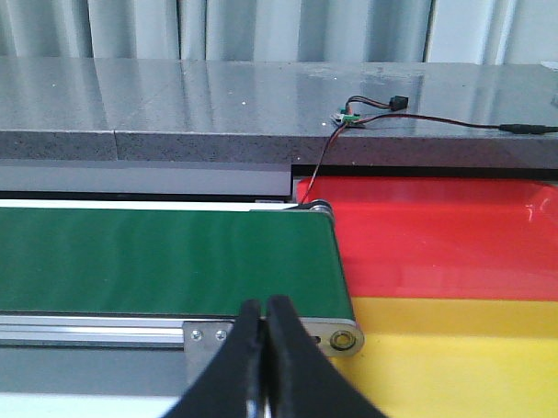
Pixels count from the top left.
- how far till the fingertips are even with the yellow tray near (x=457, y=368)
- 17 cm
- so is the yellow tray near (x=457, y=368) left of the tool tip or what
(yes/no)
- no
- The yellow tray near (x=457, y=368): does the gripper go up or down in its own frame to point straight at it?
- down
